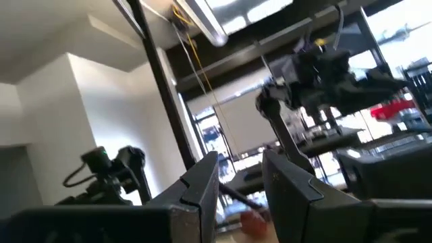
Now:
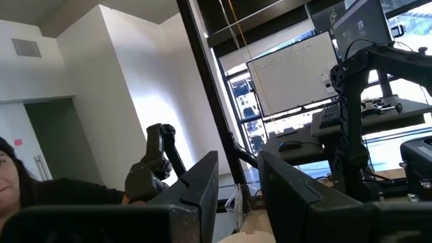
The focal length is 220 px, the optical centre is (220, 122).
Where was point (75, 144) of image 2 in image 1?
[23, 198]
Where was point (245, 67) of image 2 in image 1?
[212, 110]
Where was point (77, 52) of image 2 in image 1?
[39, 98]
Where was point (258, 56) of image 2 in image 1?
[224, 100]
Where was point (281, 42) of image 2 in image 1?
[244, 88]
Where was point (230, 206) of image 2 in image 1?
hidden
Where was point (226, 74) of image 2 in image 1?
[194, 118]
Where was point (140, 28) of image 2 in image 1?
[109, 75]
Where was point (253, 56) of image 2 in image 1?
[219, 100]
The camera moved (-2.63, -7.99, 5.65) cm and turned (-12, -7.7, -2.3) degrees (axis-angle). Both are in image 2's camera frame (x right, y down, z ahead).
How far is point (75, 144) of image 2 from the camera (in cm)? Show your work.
In image 1: (23, 198)
Lens distortion: small
Corrected for the turn = (23, 198) rotated by (12, 7.7, 2.3) degrees = (76, 138)
Parallax in y = 138 - 144 = -6 px, too small to triangulate
Depth ~ 342.2 cm
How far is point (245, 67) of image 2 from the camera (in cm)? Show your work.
In image 1: (212, 110)
Lens distortion: small
Corrected for the turn = (212, 110) rotated by (12, 7.7, 2.3) degrees = (243, 63)
Parallax in y = 63 - 67 = -4 px, too small to triangulate
Depth ~ 369.8 cm
